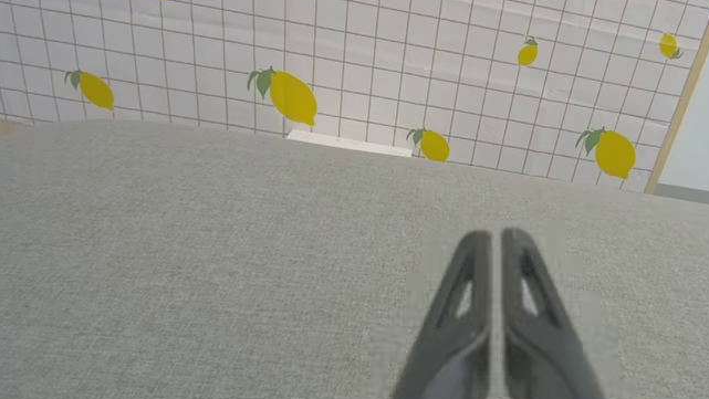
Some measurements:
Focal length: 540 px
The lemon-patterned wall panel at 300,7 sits 35.4 in from the camera.
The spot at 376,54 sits 35.9 in from the camera.
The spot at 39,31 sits 39.7 in from the camera.
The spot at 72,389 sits 9.7 in from the camera.
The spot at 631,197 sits 16.9 in from the camera.
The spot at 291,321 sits 11.0 in from the camera.
